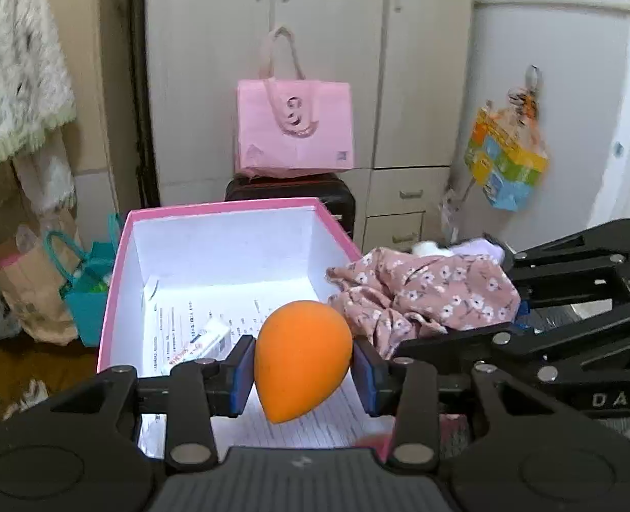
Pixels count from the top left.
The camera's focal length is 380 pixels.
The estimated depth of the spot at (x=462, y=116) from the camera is 126 cm.
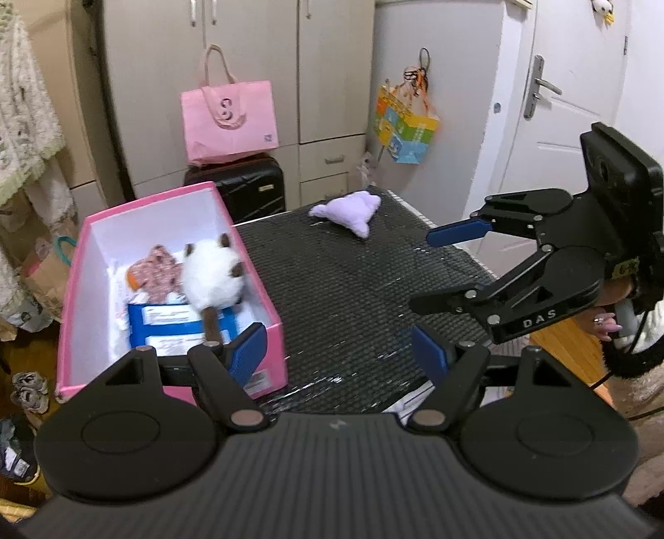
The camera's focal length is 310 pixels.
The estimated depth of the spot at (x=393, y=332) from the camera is 37 cm.
